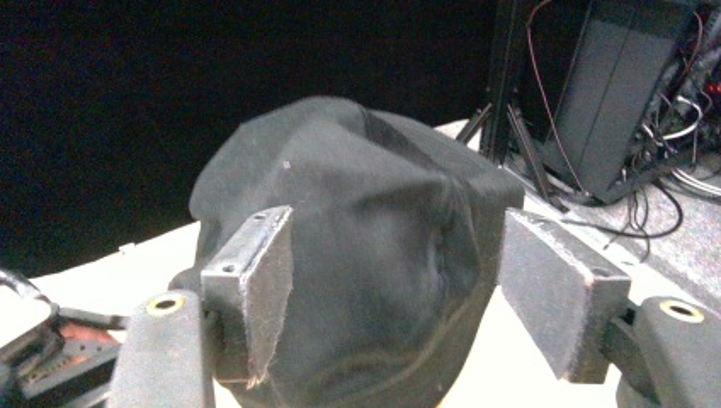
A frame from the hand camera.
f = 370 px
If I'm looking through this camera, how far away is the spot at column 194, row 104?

about 99.4 centimetres

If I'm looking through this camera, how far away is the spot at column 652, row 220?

about 132.9 centimetres

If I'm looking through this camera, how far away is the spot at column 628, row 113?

about 114.5 centimetres

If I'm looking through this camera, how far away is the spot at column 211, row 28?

about 91.6 centimetres

